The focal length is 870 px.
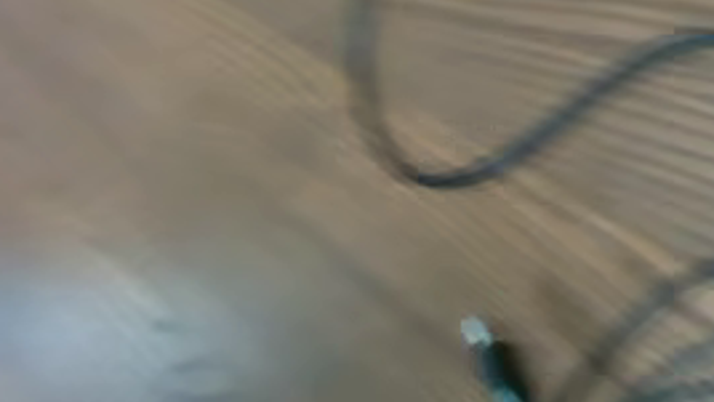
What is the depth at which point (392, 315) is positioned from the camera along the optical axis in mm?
380

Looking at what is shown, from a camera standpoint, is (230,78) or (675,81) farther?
(230,78)

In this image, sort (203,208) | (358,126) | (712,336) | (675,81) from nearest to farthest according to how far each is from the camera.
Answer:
(712,336) → (675,81) → (358,126) → (203,208)

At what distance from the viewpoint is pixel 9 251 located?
635mm

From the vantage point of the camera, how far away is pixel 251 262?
1.482ft

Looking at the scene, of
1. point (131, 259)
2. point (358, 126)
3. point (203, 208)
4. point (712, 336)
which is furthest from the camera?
point (131, 259)

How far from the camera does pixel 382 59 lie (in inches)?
16.16

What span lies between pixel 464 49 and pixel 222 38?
179mm

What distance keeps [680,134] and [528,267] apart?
79 mm

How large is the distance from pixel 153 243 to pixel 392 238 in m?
0.182

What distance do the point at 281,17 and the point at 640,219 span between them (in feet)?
0.796

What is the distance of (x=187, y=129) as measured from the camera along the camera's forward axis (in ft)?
1.678

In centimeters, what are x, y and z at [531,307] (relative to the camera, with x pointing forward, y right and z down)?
(33.1, 6.8, 4.1)

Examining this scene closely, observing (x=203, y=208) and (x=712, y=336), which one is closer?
(x=712, y=336)

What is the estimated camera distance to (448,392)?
35.2 cm

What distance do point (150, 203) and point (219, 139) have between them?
0.216 feet

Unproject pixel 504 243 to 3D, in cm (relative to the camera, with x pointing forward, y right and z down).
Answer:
(34.3, 6.0, 1.7)

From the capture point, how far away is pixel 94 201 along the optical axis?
0.570m

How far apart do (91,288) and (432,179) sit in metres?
0.267

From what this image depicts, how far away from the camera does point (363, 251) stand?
39.8 centimetres

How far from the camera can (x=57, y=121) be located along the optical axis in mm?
621

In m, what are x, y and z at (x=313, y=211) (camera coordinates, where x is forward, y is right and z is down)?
(0.426, -0.020, 0.005)
